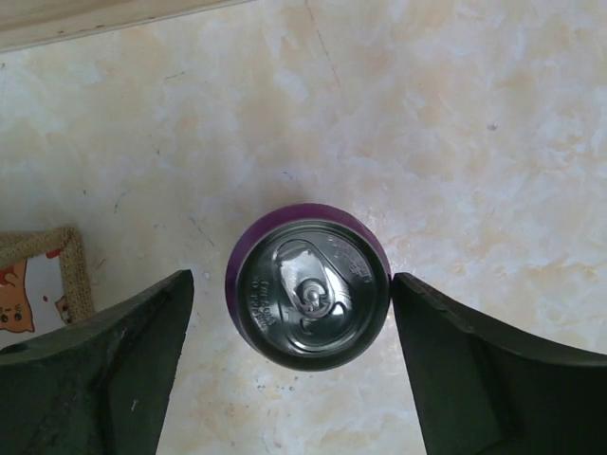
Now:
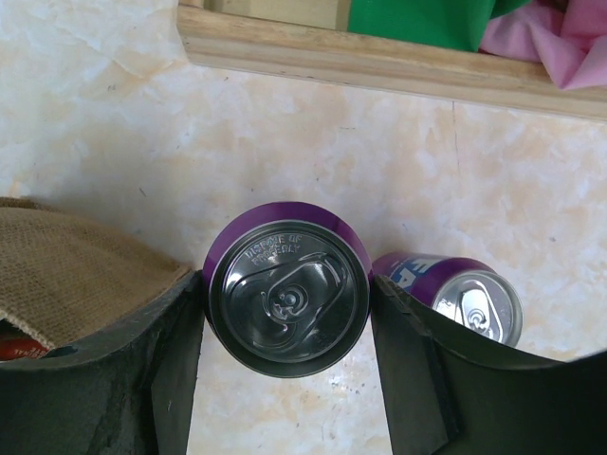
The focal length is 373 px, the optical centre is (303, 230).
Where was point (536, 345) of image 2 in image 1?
[506, 269]
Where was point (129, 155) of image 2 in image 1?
out of view
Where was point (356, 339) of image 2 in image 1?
moved
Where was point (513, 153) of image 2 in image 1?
[406, 31]
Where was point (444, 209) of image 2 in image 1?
[333, 136]
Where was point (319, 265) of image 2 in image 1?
moved
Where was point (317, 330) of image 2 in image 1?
moved
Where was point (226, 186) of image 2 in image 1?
[52, 198]
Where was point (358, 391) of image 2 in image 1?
[292, 388]
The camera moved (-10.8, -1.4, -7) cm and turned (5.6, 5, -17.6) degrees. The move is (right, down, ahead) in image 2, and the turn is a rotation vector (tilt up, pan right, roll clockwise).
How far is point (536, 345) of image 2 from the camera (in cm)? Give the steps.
In image 1: (506, 269)
Lens distortion: small
With the camera's turn undone = (506, 269) rotated by (-5.6, -5, 17.6) degrees = (444, 358)
Disparity in x = 444 − 536 = -92 px
Pixels from centre = 444 − 303 = 141 px
Depth = (focal length × move right − pixels from centre × move ahead) ÷ disparity = (373 × (-10.8) − 141 × (-7)) ÷ (-92) = (-4028.4 − (-987)) ÷ (-92) = -3041.4 ÷ (-92) = 33.1 cm
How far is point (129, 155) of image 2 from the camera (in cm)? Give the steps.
In image 1: out of view, so can't triangulate
Estimated depth ≈ 28.3 cm
